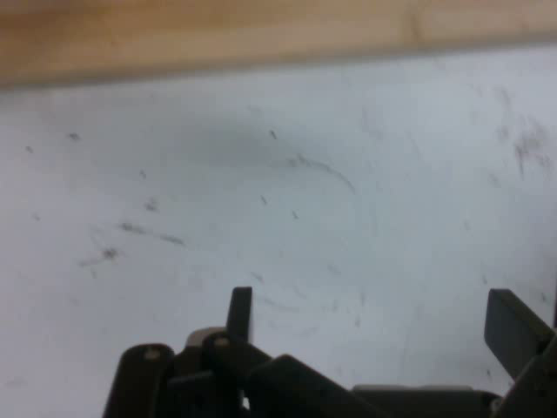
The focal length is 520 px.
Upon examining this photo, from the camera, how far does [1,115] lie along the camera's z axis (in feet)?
1.241

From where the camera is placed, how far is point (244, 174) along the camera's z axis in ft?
1.246

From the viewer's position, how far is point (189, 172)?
14.90 inches

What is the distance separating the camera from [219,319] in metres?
0.365

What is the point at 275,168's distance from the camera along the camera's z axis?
15.00 inches

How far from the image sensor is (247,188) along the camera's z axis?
0.378 metres
